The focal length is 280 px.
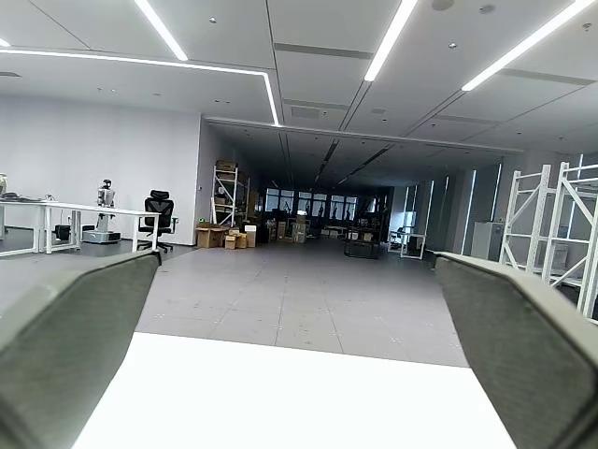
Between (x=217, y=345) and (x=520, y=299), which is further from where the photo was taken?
(x=217, y=345)

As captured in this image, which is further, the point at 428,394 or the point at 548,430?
the point at 428,394

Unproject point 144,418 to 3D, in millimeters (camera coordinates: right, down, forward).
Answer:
(-155, 180, 286)

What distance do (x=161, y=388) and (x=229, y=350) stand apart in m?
0.111

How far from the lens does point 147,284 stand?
3.62 inches

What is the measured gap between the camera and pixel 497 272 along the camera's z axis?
0.222 feet

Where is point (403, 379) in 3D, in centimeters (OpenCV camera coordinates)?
(14.6, 19.2, 39.3)

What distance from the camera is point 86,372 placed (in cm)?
6.4

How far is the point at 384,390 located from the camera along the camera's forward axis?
0.366 metres

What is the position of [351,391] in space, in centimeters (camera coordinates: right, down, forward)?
(6.8, 19.0, 35.9)

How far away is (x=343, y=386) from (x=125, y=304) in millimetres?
350

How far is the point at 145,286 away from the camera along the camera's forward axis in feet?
0.297

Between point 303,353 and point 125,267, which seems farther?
point 303,353

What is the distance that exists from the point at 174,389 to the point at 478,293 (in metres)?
0.359

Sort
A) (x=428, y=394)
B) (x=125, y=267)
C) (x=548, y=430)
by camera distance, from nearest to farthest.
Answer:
(x=548, y=430) < (x=125, y=267) < (x=428, y=394)

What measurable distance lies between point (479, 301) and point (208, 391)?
342mm

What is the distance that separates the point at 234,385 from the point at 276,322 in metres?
1.807

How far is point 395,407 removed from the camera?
33.7 cm

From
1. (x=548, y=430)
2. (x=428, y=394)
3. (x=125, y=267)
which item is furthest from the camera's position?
(x=428, y=394)

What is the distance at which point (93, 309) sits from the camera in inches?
2.57

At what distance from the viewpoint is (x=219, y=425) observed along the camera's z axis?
0.945 ft

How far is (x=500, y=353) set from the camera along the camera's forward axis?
2.66 inches
